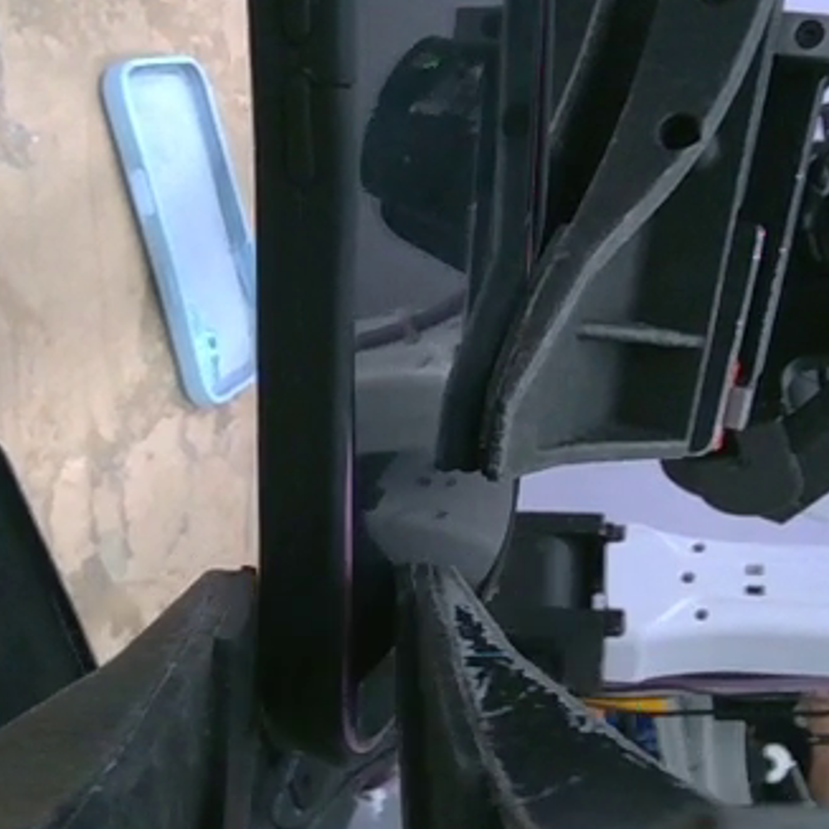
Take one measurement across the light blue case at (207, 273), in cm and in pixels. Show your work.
True span ≈ 15.4 cm
Opposite edges: (148, 59), (240, 391)
Span in the image = √((240 - 148)² + (391 - 59)²) = 345 px
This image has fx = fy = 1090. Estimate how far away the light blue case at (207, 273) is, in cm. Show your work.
Depth = focal length × true span / span in the image = 1090 × 15.4 / 345 = 48.7 cm
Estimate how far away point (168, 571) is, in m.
0.45
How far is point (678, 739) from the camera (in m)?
1.43
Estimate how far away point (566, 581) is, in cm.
50.8
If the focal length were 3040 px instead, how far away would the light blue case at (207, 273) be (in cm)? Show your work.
Depth = focal length × true span / span in the image = 3040 × 15.4 / 345 = 135.7 cm
